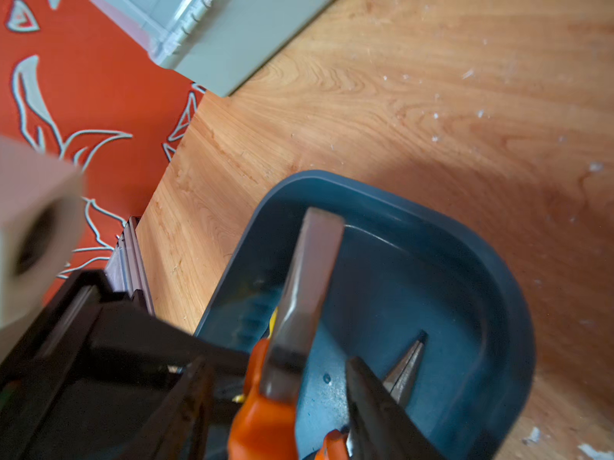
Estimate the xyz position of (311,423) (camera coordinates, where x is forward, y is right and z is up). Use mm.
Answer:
(194, 2, -133)

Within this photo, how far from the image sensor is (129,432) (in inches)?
3.20

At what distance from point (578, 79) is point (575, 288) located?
108mm

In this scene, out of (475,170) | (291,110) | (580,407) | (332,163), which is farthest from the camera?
(291,110)

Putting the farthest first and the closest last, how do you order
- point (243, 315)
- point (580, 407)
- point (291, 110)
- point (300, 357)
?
point (291, 110), point (243, 315), point (580, 407), point (300, 357)

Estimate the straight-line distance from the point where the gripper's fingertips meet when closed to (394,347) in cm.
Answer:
10.6

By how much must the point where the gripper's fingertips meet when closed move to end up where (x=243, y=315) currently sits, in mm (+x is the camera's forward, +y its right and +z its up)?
(130, -46, -22)

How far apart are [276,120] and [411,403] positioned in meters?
0.29

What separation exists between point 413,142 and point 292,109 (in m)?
0.15

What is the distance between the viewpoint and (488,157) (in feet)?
0.58

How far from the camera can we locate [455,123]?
0.19 meters

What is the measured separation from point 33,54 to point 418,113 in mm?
546

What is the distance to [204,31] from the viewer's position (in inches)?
11.38

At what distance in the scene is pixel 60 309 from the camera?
8.4cm

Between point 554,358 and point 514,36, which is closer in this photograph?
point 554,358

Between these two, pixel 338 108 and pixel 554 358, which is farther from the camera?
pixel 338 108

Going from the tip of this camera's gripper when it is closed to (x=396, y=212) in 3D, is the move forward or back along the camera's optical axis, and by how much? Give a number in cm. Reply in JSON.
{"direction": "forward", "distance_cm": 4.0}

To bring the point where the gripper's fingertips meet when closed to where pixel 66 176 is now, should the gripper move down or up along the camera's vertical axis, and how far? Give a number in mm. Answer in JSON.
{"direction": "up", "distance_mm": 62}

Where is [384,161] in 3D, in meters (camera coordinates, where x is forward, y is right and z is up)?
(0.217, 0.061, 0.052)

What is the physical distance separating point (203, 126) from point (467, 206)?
1.368ft

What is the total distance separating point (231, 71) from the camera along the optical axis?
35.2 centimetres

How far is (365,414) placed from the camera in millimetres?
81

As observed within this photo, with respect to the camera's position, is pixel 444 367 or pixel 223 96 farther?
pixel 223 96

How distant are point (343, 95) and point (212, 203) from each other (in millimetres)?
216

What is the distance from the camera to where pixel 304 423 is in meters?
0.20

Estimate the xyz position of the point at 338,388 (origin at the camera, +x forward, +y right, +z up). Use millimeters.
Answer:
(190, 21, -105)

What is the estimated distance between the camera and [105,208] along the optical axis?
509 mm
